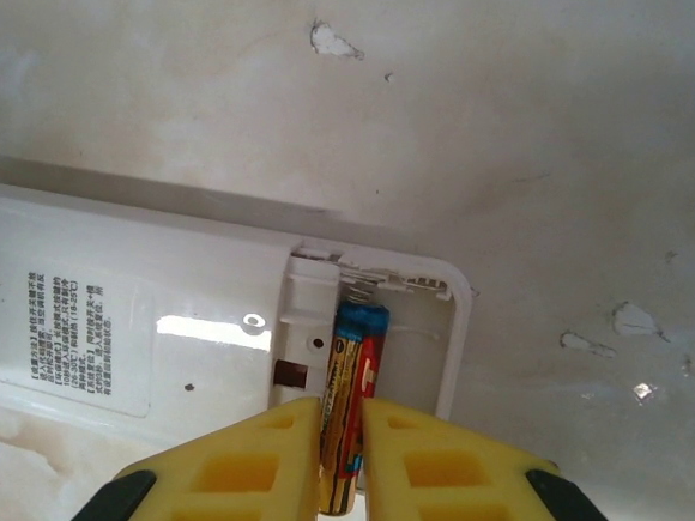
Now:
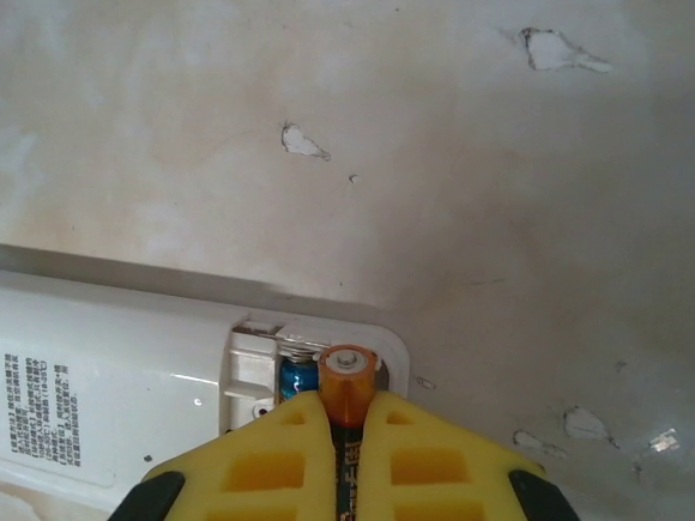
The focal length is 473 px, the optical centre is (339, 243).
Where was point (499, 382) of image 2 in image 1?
[545, 283]
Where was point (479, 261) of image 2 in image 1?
[525, 157]
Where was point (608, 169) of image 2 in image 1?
[660, 49]
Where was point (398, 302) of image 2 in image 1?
[439, 206]
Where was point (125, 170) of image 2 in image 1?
[137, 85]
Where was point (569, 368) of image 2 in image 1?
[618, 262]
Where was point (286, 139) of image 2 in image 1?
[316, 39]
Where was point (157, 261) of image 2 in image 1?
[176, 182]
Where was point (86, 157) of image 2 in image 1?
[94, 74]
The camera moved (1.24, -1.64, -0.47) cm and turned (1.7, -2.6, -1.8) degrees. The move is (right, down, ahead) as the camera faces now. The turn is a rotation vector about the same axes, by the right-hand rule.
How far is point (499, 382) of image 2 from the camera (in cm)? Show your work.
In image 1: (545, 283)
Lens distortion: small
With the camera's turn undone = (545, 283) rotated by (-1.7, 2.6, 1.8) degrees = (570, 305)
Disparity in y = 305 - 382 = -77 px
Pixels from centre = 305 - 243 = 62 px
Depth = (focal length * move down - pixels from centre * move ahead) / disparity = (473 * (-1.64) - 62 * (-0.47)) / (-77) = (-775.72 - (-29.14)) / (-77) = -746.58 / (-77) = 9.7 cm
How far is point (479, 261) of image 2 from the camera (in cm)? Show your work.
In image 1: (525, 157)
Lens distortion: small
With the camera's turn undone = (525, 157) rotated by (-1.7, 2.6, 1.8) degrees = (552, 176)
Disparity in y = 176 - 261 = -85 px
Pixels from centre = 176 - 243 = -67 px
Depth = (focal length * move down - pixels from centre * move ahead) / disparity = (473 * (-1.64) - (-67) * (-0.47)) / (-85) = (-775.72 - 31.49) / (-85) = -807.21 / (-85) = 9.5 cm
